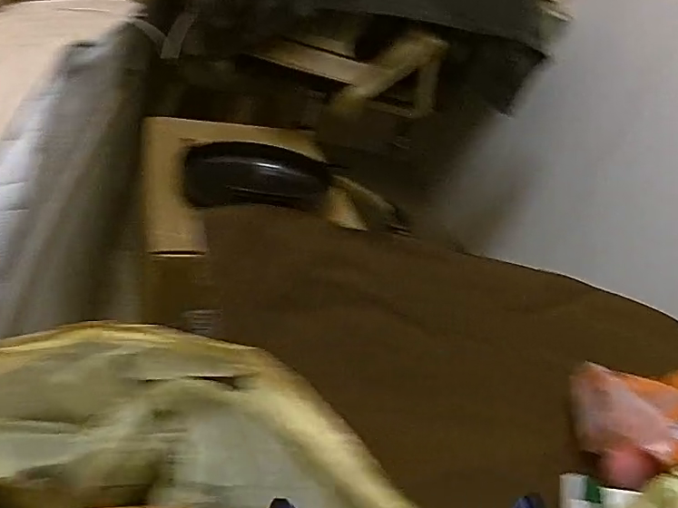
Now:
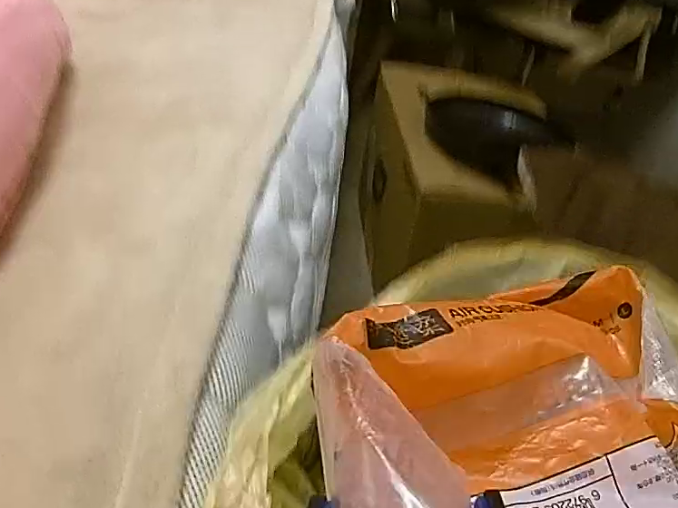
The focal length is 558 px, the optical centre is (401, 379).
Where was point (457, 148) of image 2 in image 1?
[206, 204]
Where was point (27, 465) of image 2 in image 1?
out of view
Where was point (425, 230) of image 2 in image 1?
[160, 297]
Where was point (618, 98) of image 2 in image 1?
[406, 135]
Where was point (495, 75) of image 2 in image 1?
[282, 120]
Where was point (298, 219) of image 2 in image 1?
out of view
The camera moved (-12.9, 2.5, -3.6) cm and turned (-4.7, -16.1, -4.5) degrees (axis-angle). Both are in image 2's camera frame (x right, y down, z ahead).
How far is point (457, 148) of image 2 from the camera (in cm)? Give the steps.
Same point in image 1: (206, 204)
Lens distortion: too large to triangulate
Depth ~ 78.9 cm
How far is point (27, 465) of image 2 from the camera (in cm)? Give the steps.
Same point in image 1: out of view, so can't triangulate
Depth ~ 17.9 cm
